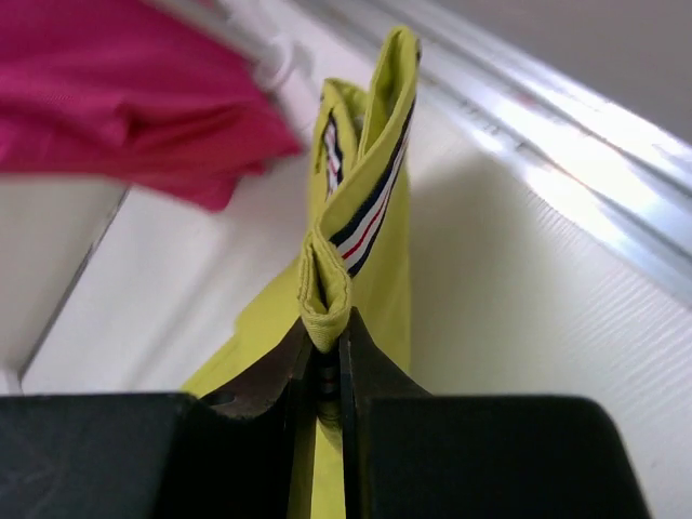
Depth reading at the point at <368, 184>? 15.3 cm or so.
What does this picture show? A black gripper is pinching a yellow-green piece of fabric with striped trim over a pale surface, with a bright pink cloth at the upper left and a shiny metal rail at the right.
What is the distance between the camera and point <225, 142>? Close to 32.6 cm.
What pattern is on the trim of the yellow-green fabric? Dark, white and red stripes
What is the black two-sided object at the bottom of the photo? A gripper
